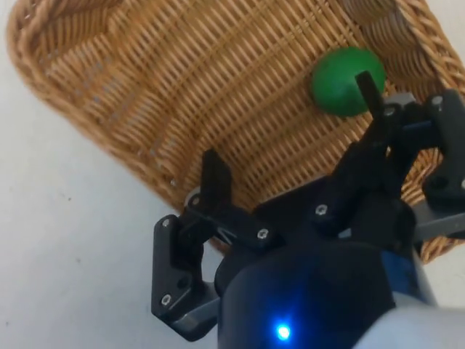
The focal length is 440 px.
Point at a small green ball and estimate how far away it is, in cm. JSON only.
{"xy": [336, 92], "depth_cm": 25.7}
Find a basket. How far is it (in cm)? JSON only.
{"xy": [167, 80], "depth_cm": 29.1}
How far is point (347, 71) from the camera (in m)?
0.25
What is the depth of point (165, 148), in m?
0.29
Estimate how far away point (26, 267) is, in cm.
39.0
